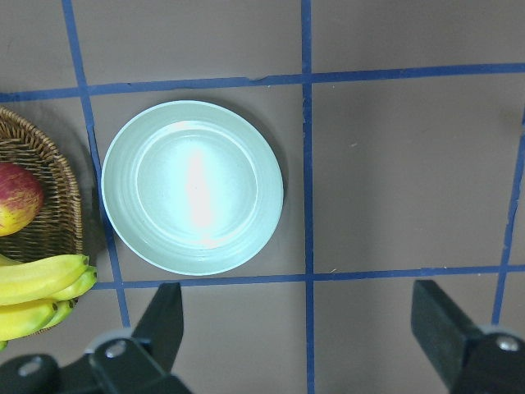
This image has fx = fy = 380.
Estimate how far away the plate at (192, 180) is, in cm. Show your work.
Physical size ≈ 19.4 cm
Edges: (102, 187), (282, 187)
Size in the image = 282 - 102 = 180 px
Distance = focal length × physical size / size in the image = 380 × 19.4 / 180 = 41.0 cm
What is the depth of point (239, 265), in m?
0.44
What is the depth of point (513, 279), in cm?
47.5
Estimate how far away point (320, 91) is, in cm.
40.6
